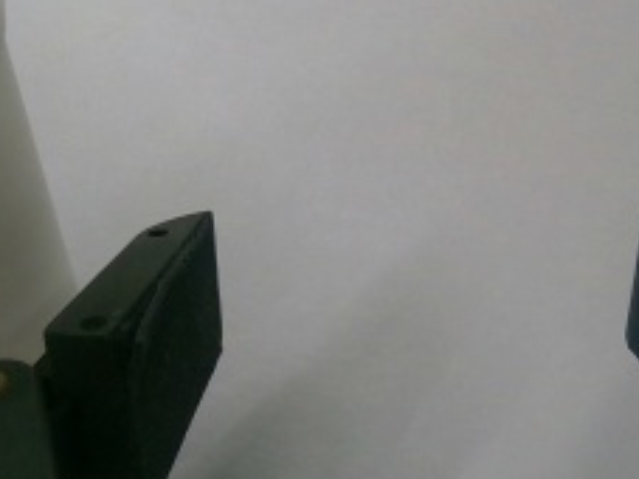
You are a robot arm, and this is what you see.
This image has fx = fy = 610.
<question>How far into the scene is pixel <505, 212>, counting from the camera?
A: 1.6 inches
B: 2.7 inches
C: 7.1 inches
D: 4.4 inches</question>
<answer>C</answer>
<question>I want to know how far pixel <313, 466> is from the camera.
A: 1.6 inches
B: 5.4 inches
C: 2.9 inches</question>
<answer>B</answer>
<question>Need to know the nearer one: pixel <586, 393> or pixel <437, 193>.
A: pixel <437, 193>
B: pixel <586, 393></question>
<answer>B</answer>
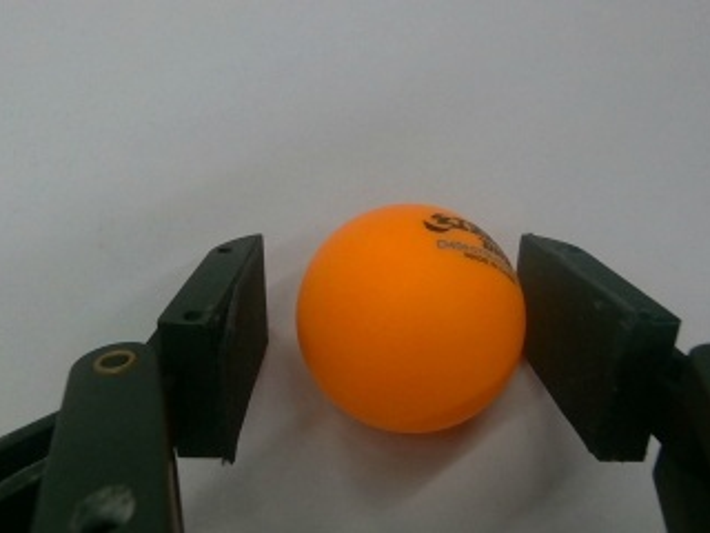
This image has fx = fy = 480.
<question>How far into the scene is pixel <367, 380>, counting from the camera?
A: 3.0 inches
B: 11.8 inches
C: 7.5 inches
D: 4.7 inches</question>
<answer>A</answer>
<question>I want to know how far pixel <251, 178> is from the camera.
A: 5.1 inches
B: 7.6 inches</question>
<answer>A</answer>
<question>Need to know the nearer one: pixel <544, 154> or pixel <309, 272>.
A: pixel <544, 154>
B: pixel <309, 272></question>
<answer>B</answer>
